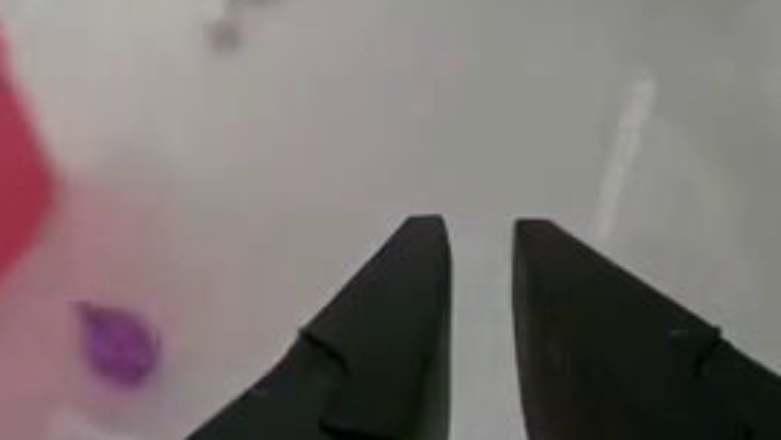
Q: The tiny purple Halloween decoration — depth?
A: Around 21.2 cm.
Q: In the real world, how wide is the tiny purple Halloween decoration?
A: Around 1.8 cm.
